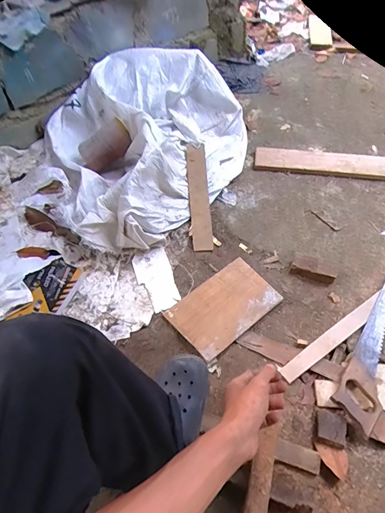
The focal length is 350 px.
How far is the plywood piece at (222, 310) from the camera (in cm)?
91.1
